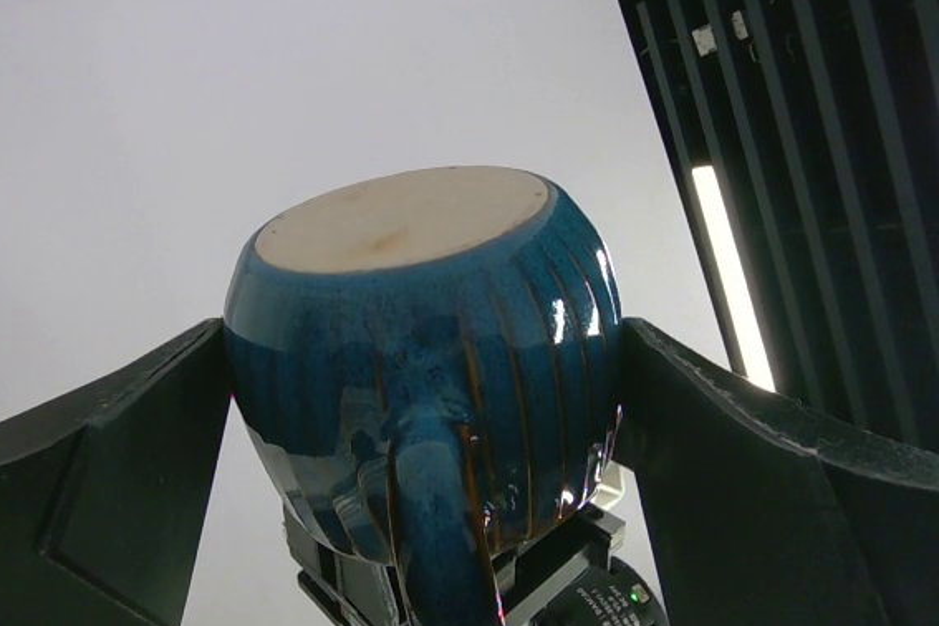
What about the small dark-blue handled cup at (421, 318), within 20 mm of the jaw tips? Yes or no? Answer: No
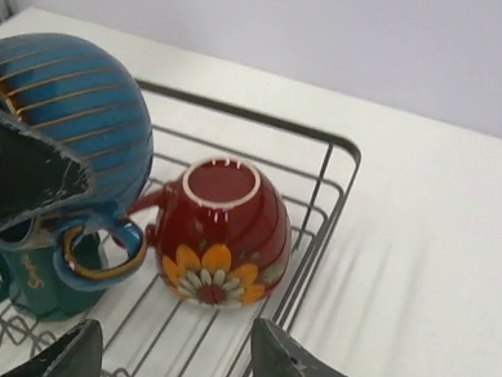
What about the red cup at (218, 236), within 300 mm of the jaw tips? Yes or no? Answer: Yes
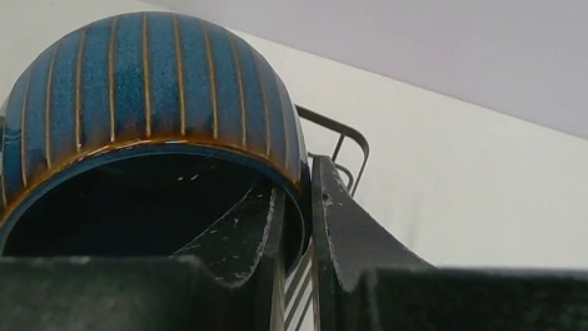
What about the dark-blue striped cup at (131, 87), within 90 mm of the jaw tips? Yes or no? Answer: Yes
